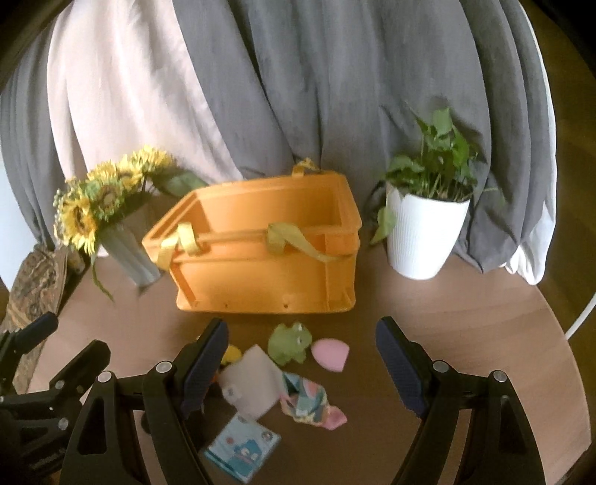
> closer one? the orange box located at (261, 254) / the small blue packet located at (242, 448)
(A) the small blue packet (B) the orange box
(A) the small blue packet
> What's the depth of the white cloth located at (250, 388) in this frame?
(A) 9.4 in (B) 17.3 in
(A) 9.4 in
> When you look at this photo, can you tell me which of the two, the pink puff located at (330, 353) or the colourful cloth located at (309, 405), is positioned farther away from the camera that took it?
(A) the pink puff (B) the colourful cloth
(A) the pink puff
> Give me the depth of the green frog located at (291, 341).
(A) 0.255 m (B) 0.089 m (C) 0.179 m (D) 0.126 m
(A) 0.255 m
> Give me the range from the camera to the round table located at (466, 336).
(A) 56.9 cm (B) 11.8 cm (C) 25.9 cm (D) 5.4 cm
(C) 25.9 cm
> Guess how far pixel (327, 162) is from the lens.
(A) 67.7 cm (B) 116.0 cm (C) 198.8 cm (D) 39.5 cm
(D) 39.5 cm
